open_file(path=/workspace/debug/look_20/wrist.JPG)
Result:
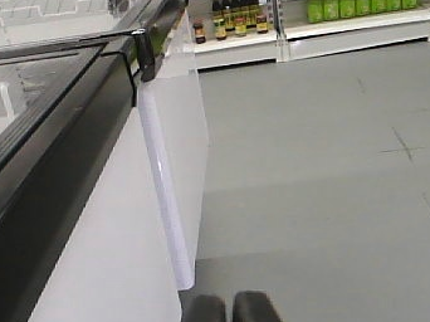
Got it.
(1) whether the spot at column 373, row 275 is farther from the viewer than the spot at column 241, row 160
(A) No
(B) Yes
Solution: A
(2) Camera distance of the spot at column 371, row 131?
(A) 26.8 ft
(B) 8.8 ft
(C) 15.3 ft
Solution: B
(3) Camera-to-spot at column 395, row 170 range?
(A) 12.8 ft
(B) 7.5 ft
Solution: B
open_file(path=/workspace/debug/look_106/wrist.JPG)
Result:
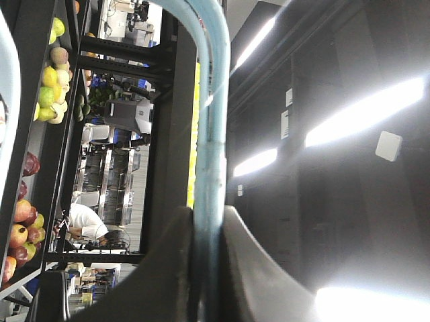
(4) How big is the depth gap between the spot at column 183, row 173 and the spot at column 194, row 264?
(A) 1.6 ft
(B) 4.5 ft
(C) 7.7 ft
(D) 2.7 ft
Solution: B
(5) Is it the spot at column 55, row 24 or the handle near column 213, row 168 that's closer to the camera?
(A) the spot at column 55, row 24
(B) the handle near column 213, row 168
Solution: B
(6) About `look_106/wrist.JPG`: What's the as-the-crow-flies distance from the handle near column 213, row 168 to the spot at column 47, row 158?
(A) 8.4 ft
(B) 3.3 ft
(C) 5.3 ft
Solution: C
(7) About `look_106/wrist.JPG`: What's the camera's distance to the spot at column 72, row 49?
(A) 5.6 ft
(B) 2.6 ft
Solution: A
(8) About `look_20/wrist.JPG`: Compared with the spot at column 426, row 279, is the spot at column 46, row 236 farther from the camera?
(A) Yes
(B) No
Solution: B
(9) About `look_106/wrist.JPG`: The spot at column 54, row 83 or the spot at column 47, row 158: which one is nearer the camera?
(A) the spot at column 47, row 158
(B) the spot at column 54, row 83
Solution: B
